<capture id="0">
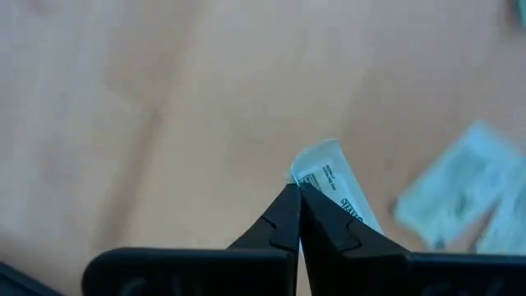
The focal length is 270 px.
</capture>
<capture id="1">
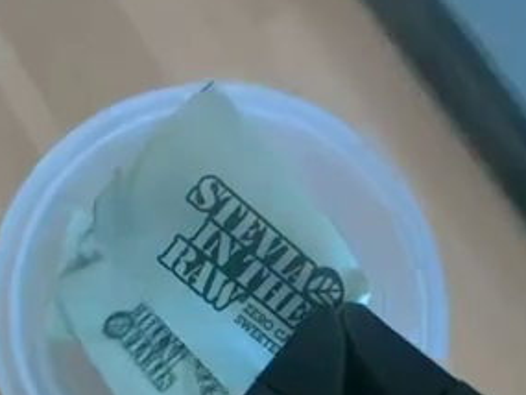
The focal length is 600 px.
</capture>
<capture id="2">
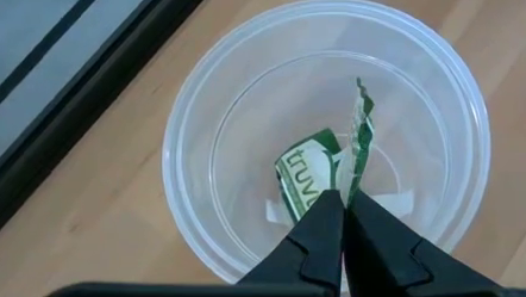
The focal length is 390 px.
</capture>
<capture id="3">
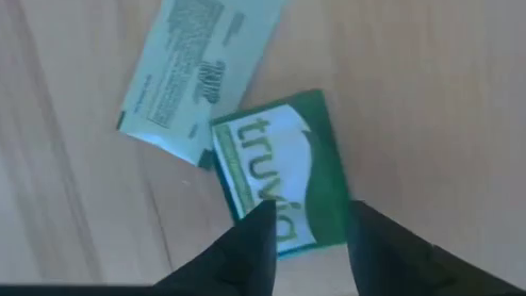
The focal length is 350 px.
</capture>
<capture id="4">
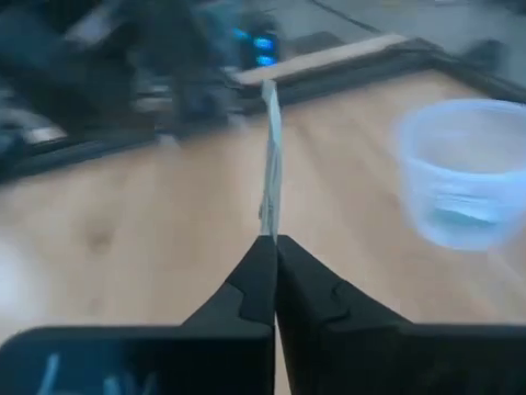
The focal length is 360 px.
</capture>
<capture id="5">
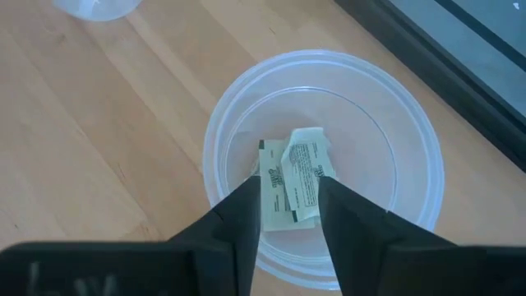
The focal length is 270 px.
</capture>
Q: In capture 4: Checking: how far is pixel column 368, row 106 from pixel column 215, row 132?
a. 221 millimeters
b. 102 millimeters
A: a. 221 millimeters
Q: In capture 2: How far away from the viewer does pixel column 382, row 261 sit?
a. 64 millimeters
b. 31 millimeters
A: a. 64 millimeters
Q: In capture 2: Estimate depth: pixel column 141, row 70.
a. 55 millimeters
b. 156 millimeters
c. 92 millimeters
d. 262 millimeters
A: d. 262 millimeters
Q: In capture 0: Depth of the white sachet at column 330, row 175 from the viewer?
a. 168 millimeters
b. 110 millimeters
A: b. 110 millimeters
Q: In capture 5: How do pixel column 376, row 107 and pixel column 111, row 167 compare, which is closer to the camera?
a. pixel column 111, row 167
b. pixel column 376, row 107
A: b. pixel column 376, row 107
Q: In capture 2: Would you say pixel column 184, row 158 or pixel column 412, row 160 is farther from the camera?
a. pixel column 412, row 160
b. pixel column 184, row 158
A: a. pixel column 412, row 160
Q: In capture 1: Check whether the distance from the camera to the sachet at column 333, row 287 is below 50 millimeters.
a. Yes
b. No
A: b. No
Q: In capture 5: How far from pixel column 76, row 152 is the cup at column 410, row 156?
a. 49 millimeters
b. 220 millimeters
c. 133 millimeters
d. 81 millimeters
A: b. 220 millimeters
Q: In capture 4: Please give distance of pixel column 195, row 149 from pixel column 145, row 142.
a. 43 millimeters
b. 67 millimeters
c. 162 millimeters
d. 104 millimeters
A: d. 104 millimeters
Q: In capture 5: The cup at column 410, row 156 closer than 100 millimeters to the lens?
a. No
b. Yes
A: a. No
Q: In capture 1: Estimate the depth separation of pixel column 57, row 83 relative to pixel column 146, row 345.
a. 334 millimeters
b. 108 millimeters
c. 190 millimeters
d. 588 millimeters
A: b. 108 millimeters
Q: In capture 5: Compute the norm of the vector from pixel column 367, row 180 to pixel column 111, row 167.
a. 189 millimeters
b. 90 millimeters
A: a. 189 millimeters
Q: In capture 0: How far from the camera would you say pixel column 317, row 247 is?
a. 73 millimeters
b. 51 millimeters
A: a. 73 millimeters
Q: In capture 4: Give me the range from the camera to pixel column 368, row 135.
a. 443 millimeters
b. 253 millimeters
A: a. 443 millimeters
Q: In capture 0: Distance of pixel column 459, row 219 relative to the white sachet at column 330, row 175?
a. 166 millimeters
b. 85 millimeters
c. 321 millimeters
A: b. 85 millimeters
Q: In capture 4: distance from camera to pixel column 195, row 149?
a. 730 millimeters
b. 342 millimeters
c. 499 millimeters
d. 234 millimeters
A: c. 499 millimeters
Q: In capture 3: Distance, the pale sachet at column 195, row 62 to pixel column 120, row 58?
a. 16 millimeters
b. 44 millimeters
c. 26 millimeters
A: c. 26 millimeters
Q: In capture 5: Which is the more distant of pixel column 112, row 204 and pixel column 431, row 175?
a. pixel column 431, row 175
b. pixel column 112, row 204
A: b. pixel column 112, row 204
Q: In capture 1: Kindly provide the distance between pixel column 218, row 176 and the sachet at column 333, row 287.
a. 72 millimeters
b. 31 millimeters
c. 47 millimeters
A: b. 31 millimeters
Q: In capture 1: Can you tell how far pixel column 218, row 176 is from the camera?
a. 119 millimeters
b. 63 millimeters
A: a. 119 millimeters
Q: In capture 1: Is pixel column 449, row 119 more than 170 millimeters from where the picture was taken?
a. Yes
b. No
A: a. Yes
